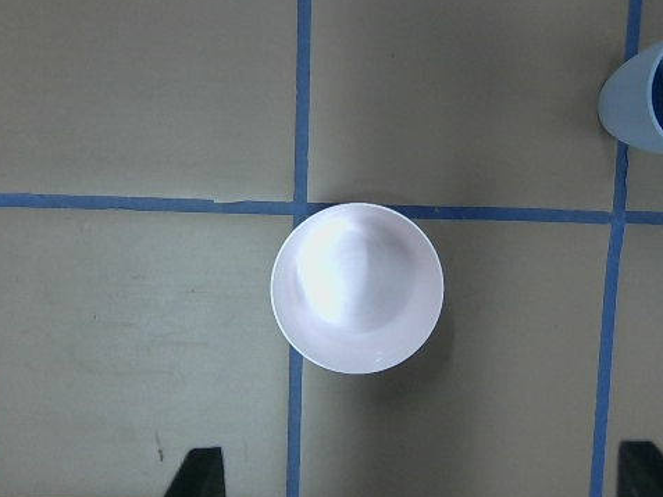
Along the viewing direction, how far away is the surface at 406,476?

About 0.509 m from the camera.

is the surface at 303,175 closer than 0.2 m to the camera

No

